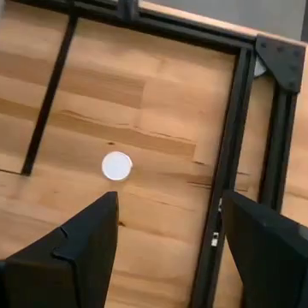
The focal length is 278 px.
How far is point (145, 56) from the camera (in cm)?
34.4
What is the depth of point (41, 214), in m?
0.30
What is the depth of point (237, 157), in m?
0.31
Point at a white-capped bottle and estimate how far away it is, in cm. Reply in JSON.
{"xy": [117, 167], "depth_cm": 31.6}
